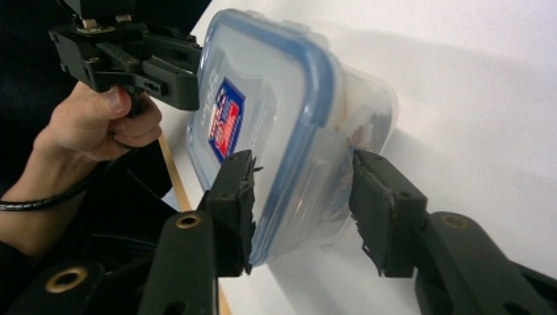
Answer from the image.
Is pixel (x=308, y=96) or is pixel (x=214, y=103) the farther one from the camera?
Pixel (x=214, y=103) is more distant.

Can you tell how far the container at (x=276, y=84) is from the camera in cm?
About 10.1 centimetres from the camera.

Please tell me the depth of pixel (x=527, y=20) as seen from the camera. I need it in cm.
It's roughly 11.8 centimetres from the lens.

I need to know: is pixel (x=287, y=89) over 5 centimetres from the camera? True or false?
true

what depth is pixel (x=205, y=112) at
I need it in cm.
18.1 centimetres or so.

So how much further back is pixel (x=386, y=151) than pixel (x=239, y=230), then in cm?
6.9 centimetres more distance.

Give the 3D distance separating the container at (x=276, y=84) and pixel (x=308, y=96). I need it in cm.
That's roughly 1.8 centimetres.

